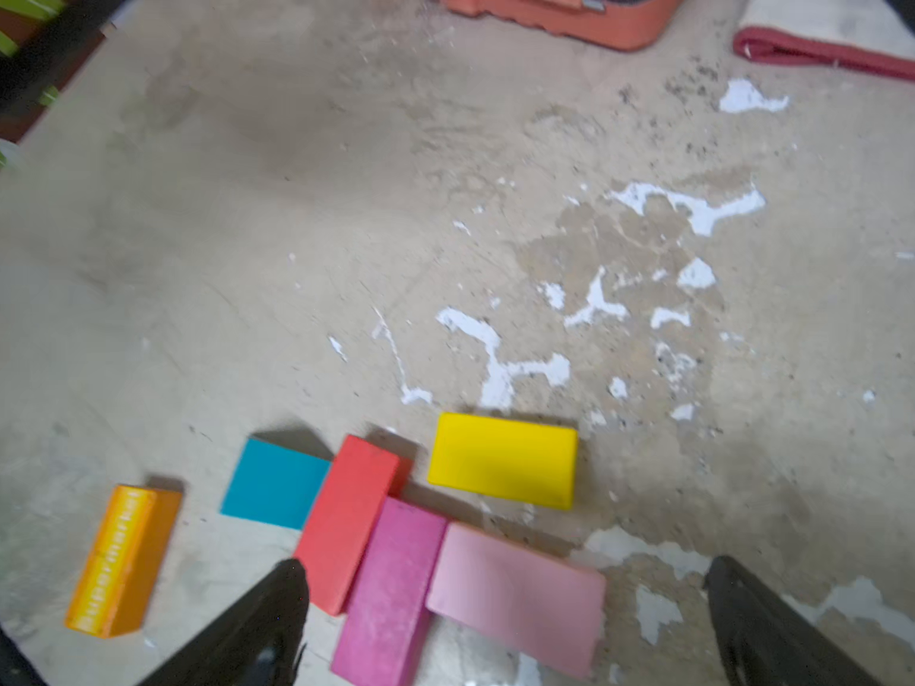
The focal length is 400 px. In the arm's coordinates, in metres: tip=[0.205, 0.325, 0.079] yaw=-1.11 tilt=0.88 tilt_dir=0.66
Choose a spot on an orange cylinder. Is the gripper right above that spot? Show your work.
Orange cylinder: pixel (119, 561)
Where the gripper would land: (536, 565)
Offset right in the picture ≈ -0.193 m
Offset up in the picture ≈ 0.001 m
Picture right, in the arm's axes = (cos(yaw), sin(yaw)) = (cos(-1.11), sin(-1.11)) = (0.445, -0.896)
Picture up, in the arm's axes = (-sin(yaw), cos(yaw)) = (0.896, 0.445)
Move = offset right × picture right + offset up × picture up = -0.193 × (0.445, -0.896) + 0.001 × (0.896, 0.445) = (-0.085, 0.173) m
New position = tip + move = (0.205, 0.325) + (-0.085, 0.173) = (0.120, 0.498) m
Length of the move = √((-0.085)² + 0.173²) = 0.193 m
Lined up (within 0.02 m)? 0.193 ≥ 0.02, so no
